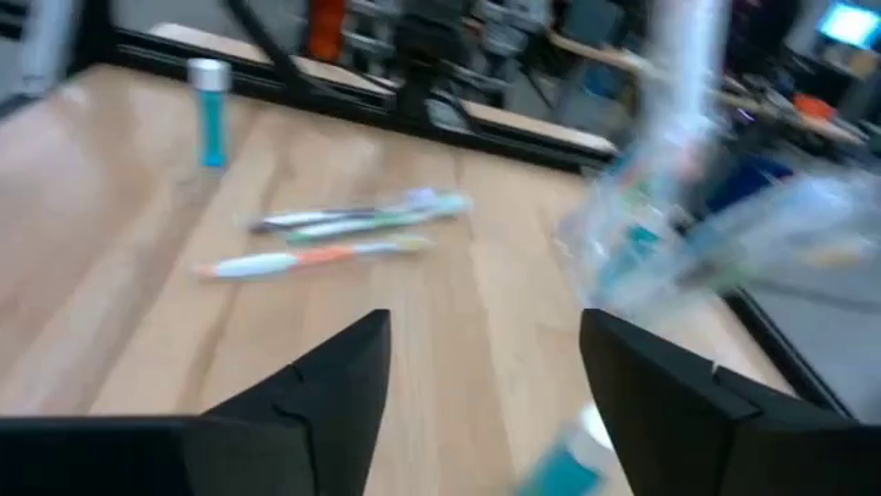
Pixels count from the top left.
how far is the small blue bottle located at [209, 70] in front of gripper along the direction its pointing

11.8 inches.

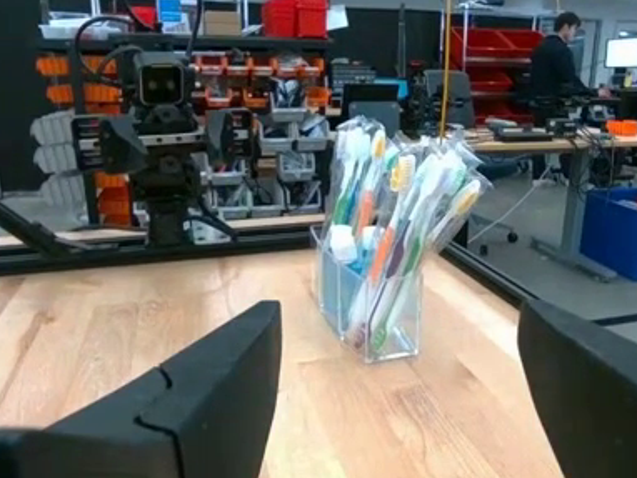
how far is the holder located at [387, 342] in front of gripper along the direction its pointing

12.7 inches.

